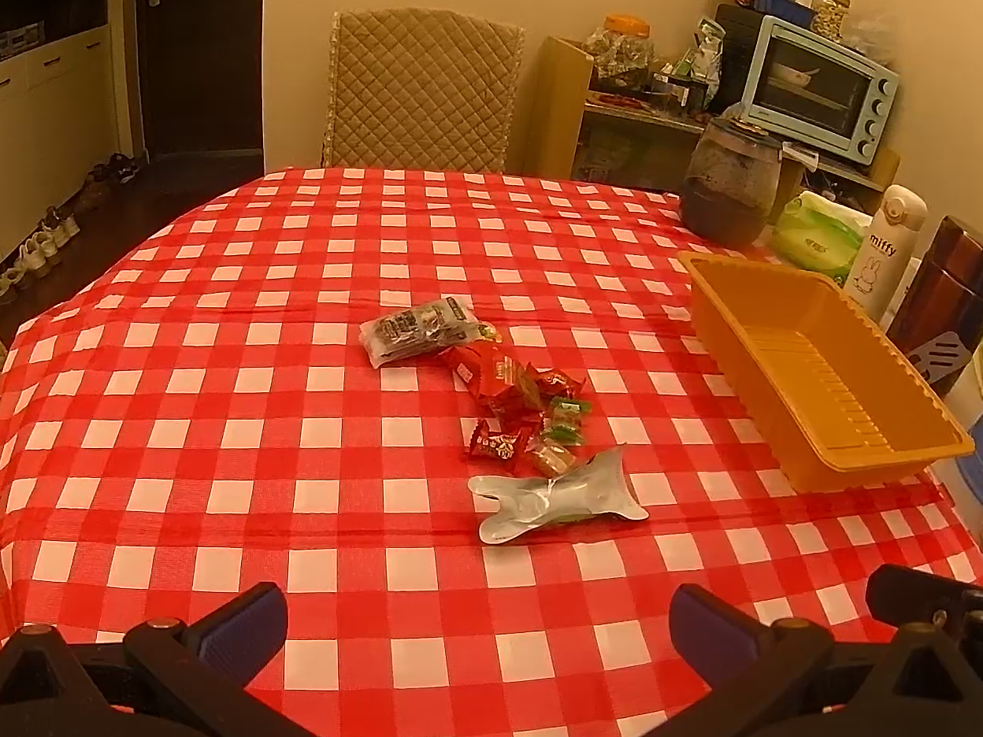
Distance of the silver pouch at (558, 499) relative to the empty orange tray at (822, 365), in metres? Around 0.385 m, point to point.
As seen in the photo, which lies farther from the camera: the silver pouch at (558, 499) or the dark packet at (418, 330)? The dark packet is the farther one.
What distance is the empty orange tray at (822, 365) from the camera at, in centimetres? Approximately 53.7 cm.
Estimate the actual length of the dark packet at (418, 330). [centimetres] It's about 8.5 cm long.
